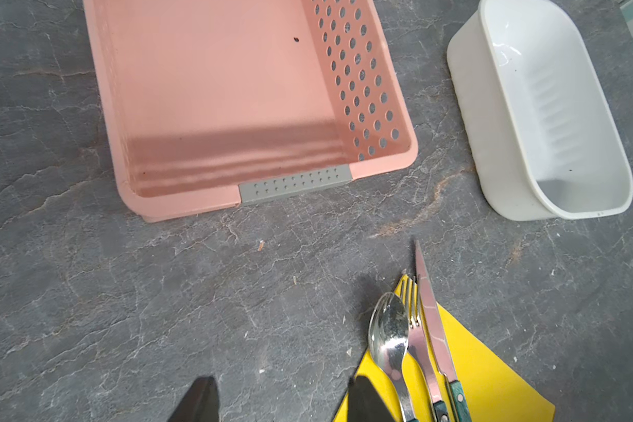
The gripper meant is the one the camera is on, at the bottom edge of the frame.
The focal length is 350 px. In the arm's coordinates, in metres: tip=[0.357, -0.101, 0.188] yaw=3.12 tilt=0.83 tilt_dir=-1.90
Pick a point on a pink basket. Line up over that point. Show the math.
Pink basket: at (252, 93)
Where the gripper would land: (201, 350)
Offset right in the image ≈ 0.033 m
Offset up in the image ≈ 0.207 m
Image right, in the arm's axes = (cos(yaw), sin(yaw)) = (cos(3.12), sin(3.12)) = (-1.000, 0.022)
Image up, in the arm's axes = (-sin(yaw), cos(yaw)) = (-0.022, -1.000)
Move = offset right * image right + offset up * image up = 0.033 * (-1.000, 0.022) + 0.207 * (-0.022, -1.000) = (-0.038, -0.206) m
Target = tip + move = (0.357, -0.101) + (-0.038, -0.206) = (0.319, -0.307) m
Distance to move = sqrt((-0.038)^2 + (-0.206)^2) = 0.209 m
Already lined up (within 0.02 m)? 0.209 >= 0.02, so no
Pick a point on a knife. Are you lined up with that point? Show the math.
Knife: at (430, 308)
Where the gripper would land: (201, 350)
Offset right in the image ≈ 0.208 m
Offset up in the image ≈ 0.028 m
Image right, in the arm's axes = (cos(yaw), sin(yaw)) = (cos(3.12), sin(3.12)) = (-1.000, 0.022)
Image up, in the arm's axes = (-sin(yaw), cos(yaw)) = (-0.022, -1.000)
Move = offset right * image right + offset up * image up = 0.208 * (-1.000, 0.022) + 0.028 * (-0.022, -1.000) = (-0.209, -0.023) m
Target = tip + move = (0.357, -0.101) + (-0.209, -0.023) = (0.148, -0.124) m
Distance to move = sqrt((-0.209)^2 + (-0.023)^2) = 0.210 m
Lined up (within 0.02 m)? 0.210 >= 0.02, so no
